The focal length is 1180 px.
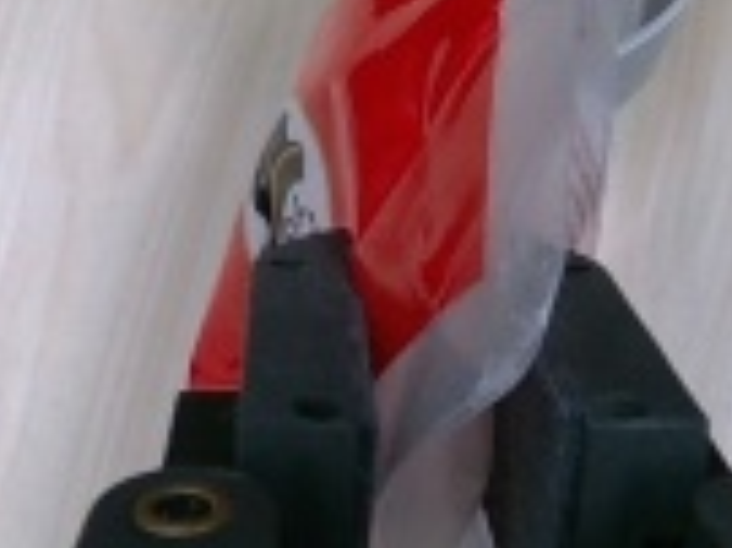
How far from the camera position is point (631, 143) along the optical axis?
378mm

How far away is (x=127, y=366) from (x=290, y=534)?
27.8 cm

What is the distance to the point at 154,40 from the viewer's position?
389mm

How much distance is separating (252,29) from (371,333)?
29.6cm

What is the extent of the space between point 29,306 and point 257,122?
3.63 inches

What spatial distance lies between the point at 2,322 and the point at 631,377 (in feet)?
0.98

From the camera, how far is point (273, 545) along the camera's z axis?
0.242ft

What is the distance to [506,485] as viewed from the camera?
10.1cm

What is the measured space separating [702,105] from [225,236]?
15.8cm

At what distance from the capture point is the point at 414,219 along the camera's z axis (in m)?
0.11

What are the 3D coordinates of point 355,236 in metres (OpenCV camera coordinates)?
(-0.001, -0.004, 0.121)

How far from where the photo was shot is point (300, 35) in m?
0.39

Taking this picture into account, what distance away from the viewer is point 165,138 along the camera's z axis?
14.89 inches

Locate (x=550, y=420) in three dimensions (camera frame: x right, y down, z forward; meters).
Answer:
(0.014, 0.011, 0.088)

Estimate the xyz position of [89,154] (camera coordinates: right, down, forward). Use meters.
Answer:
(-0.088, -0.038, 0.376)

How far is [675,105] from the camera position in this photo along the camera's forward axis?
382 millimetres

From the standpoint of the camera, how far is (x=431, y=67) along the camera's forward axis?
113 mm

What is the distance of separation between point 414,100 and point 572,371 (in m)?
0.04
